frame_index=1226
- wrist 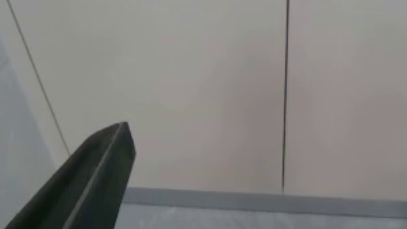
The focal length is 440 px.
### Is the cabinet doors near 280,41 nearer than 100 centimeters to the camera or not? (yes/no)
yes

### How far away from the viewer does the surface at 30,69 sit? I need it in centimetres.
79.0

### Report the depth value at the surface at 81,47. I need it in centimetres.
74.2

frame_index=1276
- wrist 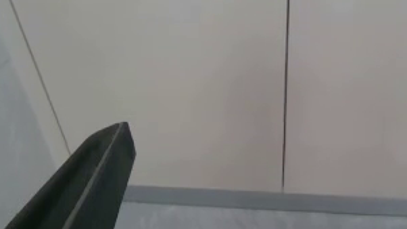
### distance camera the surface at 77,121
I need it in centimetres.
84.8

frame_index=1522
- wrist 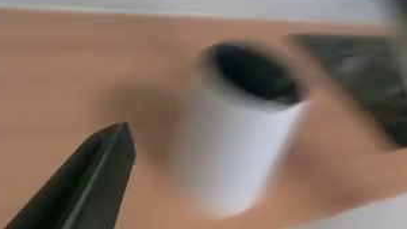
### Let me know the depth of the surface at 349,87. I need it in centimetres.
106.4

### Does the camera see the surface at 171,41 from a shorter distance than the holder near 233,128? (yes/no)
no

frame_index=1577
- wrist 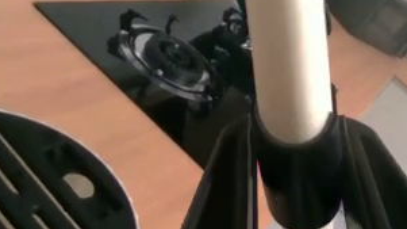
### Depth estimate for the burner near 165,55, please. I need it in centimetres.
75.6

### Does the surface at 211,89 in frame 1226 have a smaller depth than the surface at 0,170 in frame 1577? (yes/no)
no

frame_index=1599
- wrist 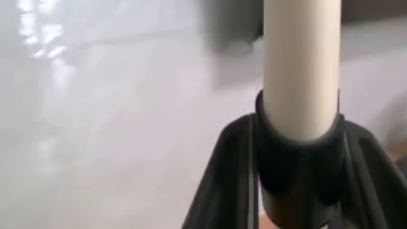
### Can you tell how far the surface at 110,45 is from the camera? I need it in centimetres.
70.0

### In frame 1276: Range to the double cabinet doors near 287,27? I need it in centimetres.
65.0

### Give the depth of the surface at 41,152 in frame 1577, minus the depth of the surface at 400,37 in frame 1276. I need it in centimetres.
-35.0

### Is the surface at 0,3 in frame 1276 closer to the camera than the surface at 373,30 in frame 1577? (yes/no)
yes

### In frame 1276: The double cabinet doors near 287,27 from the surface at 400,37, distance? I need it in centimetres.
16.7

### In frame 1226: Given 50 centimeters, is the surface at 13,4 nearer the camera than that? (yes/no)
no

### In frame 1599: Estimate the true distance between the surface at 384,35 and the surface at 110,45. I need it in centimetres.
63.9

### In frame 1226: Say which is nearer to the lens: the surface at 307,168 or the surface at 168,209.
surface at 307,168

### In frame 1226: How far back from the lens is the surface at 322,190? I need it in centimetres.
83.8

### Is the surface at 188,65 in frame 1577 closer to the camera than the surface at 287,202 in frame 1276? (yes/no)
yes

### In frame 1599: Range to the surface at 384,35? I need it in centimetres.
99.4

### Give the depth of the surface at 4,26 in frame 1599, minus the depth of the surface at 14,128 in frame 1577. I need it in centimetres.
33.6

